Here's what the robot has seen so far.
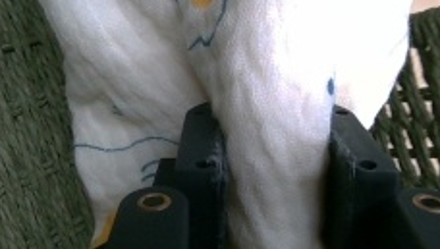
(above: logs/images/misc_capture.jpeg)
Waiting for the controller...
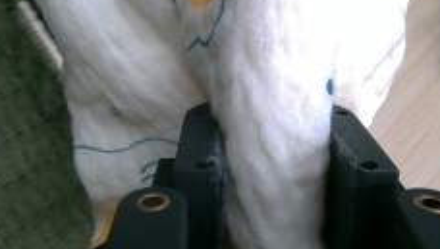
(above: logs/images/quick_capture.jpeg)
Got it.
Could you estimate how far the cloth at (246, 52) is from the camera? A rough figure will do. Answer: approx. 84 millimetres
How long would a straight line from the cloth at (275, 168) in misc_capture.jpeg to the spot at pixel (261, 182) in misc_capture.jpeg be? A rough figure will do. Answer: approx. 4 millimetres
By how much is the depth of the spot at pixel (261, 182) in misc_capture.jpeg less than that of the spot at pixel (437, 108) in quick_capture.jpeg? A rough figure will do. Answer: 371 millimetres
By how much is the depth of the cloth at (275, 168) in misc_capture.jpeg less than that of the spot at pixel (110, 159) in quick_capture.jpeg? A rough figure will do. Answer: 42 millimetres
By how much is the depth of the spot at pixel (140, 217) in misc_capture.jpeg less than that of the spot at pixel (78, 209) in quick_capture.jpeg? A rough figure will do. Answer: 194 millimetres
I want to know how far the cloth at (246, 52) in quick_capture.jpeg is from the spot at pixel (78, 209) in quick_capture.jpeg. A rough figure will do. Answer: approx. 211 millimetres
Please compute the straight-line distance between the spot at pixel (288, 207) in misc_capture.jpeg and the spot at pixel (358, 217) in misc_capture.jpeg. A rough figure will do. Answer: approx. 15 millimetres
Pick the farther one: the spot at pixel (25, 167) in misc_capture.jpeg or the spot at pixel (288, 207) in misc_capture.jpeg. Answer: the spot at pixel (25, 167) in misc_capture.jpeg
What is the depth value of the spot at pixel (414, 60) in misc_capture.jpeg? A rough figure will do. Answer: approx. 178 millimetres
